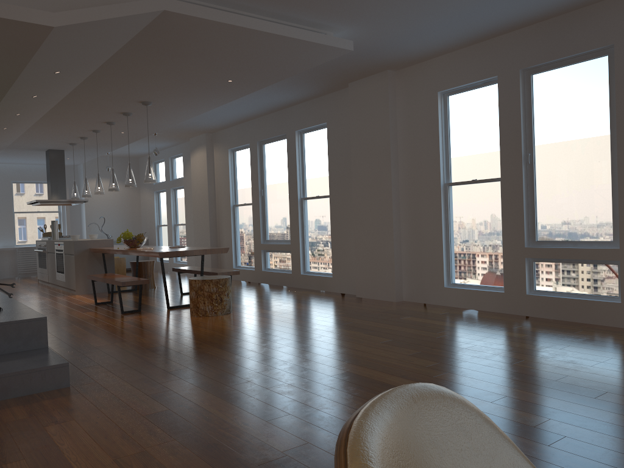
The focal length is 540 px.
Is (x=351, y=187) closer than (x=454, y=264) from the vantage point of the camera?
No

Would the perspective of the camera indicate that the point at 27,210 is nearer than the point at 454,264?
No

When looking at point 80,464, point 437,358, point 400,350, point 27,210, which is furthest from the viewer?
point 27,210

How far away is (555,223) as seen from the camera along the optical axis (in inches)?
195

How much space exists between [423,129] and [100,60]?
3384 millimetres

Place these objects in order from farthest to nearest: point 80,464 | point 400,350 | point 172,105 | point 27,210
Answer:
point 27,210 → point 172,105 → point 400,350 → point 80,464

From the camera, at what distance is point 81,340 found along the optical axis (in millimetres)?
4805

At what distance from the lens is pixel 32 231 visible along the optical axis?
1238cm

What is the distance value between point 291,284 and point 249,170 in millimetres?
2278

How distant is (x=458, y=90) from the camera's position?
577cm

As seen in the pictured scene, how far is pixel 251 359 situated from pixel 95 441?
1504 mm

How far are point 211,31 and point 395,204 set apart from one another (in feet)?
9.75

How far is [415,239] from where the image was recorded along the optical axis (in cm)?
621

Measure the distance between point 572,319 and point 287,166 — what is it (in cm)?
467

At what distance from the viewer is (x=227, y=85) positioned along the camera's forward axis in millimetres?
6005

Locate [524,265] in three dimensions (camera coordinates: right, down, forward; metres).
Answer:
(2.02, 0.30, 5.14)

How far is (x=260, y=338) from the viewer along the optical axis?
4.59 m

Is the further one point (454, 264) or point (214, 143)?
point (214, 143)

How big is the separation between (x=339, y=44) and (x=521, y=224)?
94.3 inches

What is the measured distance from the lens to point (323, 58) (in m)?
5.14

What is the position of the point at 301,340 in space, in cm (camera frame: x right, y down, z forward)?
(-9, 88, 443)

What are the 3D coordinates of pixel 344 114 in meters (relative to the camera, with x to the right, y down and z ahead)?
(0.43, -1.57, 7.10)

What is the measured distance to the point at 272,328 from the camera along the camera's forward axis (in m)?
5.03
